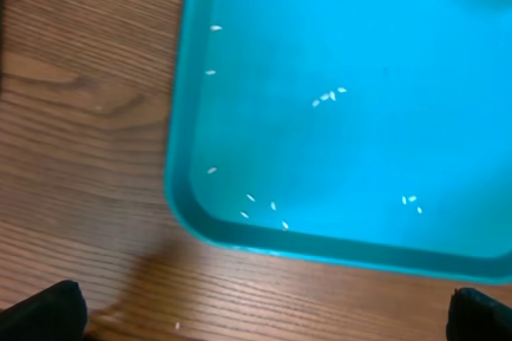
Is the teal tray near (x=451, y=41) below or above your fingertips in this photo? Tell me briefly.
In the photo, the teal tray near (x=451, y=41) is above the fingertips.

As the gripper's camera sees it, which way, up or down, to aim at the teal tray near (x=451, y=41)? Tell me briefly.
Up in the wrist-cam view.

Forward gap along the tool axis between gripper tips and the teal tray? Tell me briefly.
Approximately 19.3 cm.

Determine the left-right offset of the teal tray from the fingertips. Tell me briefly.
Just about 12.1 cm right.

